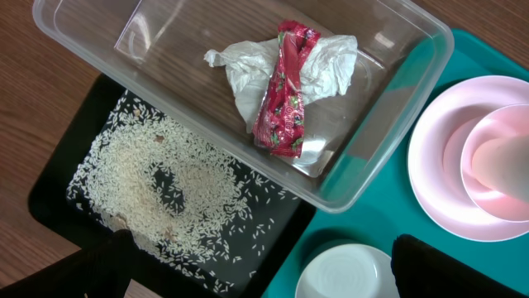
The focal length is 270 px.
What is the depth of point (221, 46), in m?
0.318
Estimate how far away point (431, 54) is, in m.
0.231
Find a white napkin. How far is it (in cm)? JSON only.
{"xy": [249, 58], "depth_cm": 26.0}
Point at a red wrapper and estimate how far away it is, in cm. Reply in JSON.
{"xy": [278, 131], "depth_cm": 27.0}
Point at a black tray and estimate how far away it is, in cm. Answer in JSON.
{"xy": [54, 213], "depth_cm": 31.3}
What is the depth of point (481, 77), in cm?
30.0
